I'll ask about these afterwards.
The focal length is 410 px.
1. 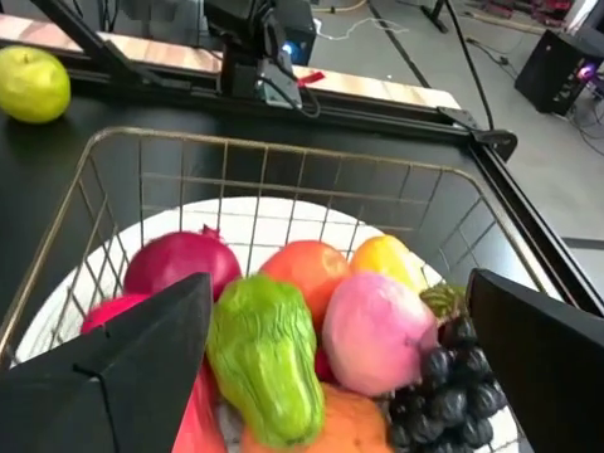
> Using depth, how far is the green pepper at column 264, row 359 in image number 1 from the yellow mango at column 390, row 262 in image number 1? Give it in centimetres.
14.3
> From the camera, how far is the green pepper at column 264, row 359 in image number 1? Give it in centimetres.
21.1
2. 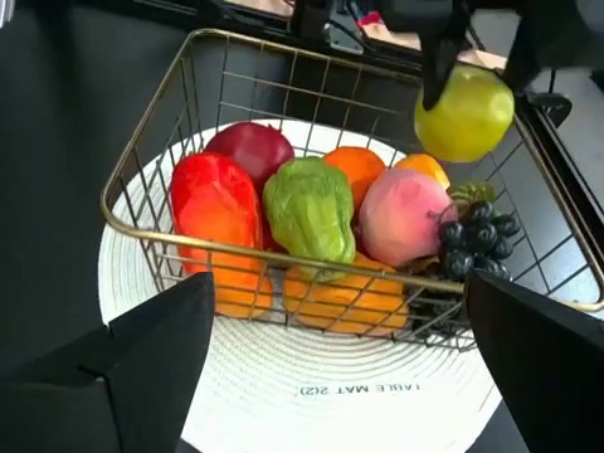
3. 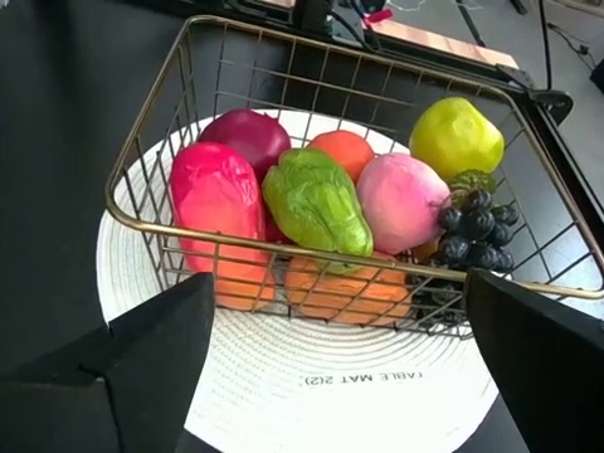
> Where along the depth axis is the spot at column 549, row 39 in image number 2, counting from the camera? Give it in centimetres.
21.1
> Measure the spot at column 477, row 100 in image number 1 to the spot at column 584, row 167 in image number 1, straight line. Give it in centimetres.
84.7
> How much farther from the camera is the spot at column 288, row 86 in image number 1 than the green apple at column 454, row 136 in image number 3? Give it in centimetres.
23.8
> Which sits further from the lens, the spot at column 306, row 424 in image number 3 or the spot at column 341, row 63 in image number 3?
spot at column 341, row 63 in image number 3
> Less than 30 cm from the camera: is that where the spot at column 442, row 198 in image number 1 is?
no
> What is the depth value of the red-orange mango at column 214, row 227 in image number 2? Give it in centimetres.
26.7
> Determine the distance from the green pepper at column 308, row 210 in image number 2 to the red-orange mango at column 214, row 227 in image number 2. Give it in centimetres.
6.2
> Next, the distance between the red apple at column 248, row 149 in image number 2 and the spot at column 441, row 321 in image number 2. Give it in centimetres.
19.2
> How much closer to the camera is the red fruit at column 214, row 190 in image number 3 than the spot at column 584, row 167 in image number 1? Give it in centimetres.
228.8
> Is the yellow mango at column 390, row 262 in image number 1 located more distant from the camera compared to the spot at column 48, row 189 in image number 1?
no
